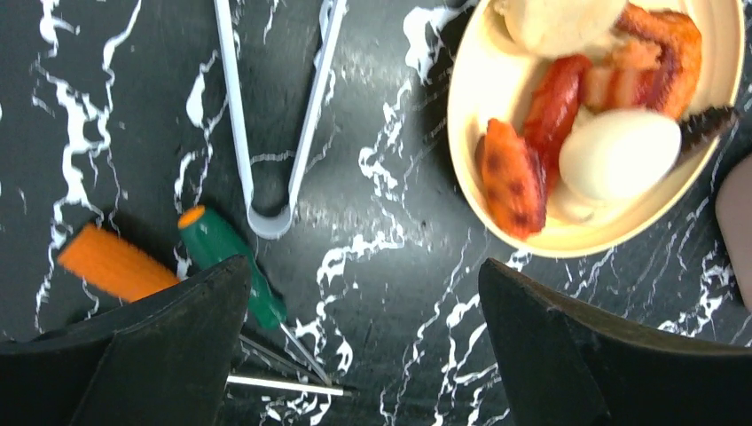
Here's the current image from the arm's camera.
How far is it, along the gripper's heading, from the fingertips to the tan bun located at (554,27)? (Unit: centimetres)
About 11.9 centimetres.
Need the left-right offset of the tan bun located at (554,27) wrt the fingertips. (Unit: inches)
Right 3.9 inches.
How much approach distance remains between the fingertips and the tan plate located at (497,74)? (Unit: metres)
About 0.130 metres.
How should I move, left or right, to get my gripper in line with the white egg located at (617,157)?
Right.
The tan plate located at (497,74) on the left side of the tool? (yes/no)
No.
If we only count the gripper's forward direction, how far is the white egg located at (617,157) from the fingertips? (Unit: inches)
About 2.6 inches.
